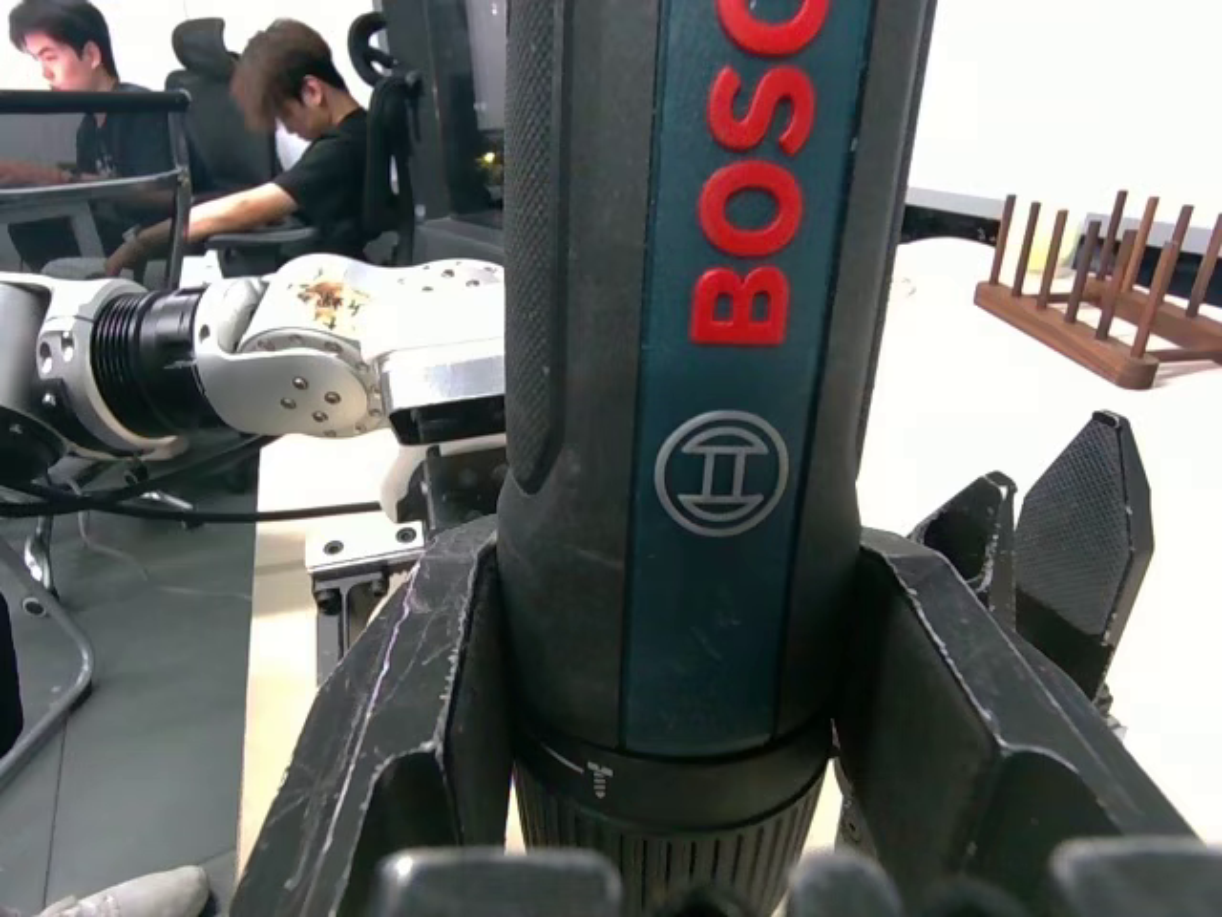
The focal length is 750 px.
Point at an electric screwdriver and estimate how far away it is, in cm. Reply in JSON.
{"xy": [707, 153], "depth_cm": 5.8}
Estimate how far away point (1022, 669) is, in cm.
6.2
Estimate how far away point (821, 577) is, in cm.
7.1
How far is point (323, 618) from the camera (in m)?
0.194
